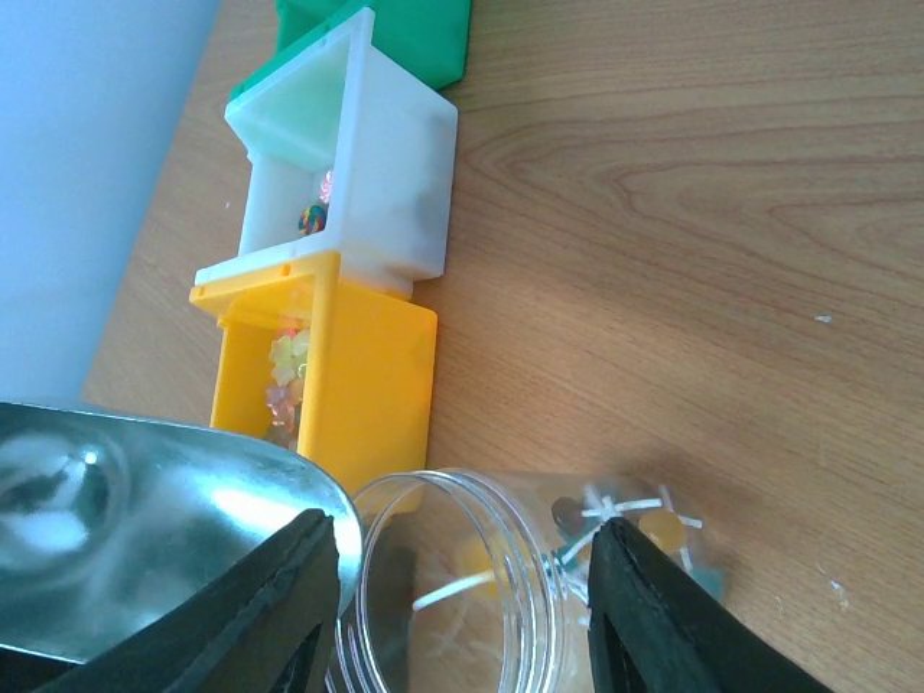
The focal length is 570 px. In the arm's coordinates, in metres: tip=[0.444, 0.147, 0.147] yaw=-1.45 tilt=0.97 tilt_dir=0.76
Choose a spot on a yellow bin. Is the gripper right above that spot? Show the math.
Yellow bin: pixel (373, 340)
Going straight down, the gripper lands at: (726, 526)
Offset right in the image ≈ -0.130 m
Offset up in the image ≈ 0.079 m
Image right, in the arm's axes = (cos(yaw), sin(yaw)) = (cos(-1.45), sin(-1.45)) = (0.121, -0.993)
Image up, in the arm's axes = (-sin(yaw), cos(yaw)) = (0.993, 0.121)
Move = offset right × image right + offset up × image up = -0.130 × (0.121, -0.993) + 0.079 × (0.993, 0.121) = (0.063, 0.139) m
Target = tip + move = (0.444, 0.147) + (0.063, 0.139) = (0.507, 0.286) m
Distance to move = √(0.063² + 0.139²) = 0.153 m
Lined up (within 0.02 m)? 0.153 ≥ 0.02, so no
